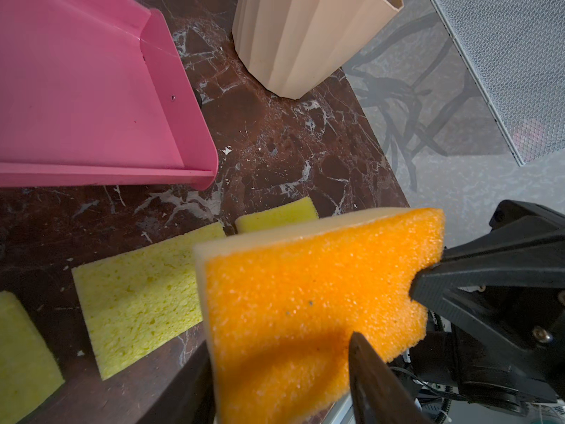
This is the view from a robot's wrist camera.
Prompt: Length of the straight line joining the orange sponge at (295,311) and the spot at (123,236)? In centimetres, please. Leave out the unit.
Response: 19.5

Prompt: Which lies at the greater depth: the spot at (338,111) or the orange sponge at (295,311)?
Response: spot at (338,111)

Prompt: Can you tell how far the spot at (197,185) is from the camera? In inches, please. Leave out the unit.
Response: 9.0

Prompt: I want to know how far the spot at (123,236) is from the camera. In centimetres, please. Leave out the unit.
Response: 20.9

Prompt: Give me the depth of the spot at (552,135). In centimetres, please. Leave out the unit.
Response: 40.5

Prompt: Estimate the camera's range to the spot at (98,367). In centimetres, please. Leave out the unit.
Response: 16.4

